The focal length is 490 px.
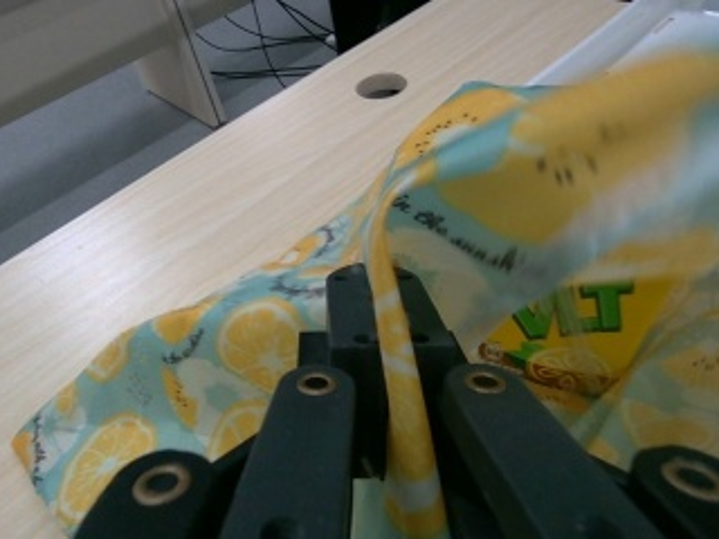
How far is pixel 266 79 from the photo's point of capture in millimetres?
1816

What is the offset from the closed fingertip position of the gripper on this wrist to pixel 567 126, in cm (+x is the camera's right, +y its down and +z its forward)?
(4.6, -4.1, 0.2)

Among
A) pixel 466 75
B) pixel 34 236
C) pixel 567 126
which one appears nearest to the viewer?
pixel 567 126

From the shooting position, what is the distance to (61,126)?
1.917 metres

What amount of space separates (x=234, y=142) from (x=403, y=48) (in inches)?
8.50

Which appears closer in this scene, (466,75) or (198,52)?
(466,75)

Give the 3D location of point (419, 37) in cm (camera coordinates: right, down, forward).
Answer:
(6.4, -25.3, 53.4)

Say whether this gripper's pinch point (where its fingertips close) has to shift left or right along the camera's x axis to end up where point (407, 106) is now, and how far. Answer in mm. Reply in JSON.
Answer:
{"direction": "right", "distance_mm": 40}

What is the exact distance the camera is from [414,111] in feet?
1.434

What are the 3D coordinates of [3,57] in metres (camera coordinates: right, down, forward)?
(-0.920, -0.549, 1.195)

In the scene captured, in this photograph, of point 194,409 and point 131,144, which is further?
point 131,144

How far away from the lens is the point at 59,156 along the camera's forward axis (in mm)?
1764

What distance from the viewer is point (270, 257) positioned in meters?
0.337

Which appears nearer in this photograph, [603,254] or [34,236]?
[603,254]

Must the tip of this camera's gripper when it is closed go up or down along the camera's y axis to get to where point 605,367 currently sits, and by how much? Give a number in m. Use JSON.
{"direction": "down", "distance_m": 0.033}

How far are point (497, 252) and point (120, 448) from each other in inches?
7.81

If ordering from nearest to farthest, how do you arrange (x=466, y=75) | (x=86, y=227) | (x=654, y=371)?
(x=654, y=371) → (x=86, y=227) → (x=466, y=75)

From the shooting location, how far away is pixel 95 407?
23.9cm

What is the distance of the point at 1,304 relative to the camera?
34.0cm

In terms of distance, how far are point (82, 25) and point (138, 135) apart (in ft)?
1.736

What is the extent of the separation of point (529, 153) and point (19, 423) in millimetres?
309

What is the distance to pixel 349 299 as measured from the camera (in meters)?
0.101

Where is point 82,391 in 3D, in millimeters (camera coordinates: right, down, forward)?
(-144, 64, 244)

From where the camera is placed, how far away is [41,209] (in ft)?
5.064

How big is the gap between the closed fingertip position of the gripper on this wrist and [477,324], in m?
0.054

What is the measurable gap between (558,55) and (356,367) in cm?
48.1

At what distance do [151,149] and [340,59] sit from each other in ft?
4.588
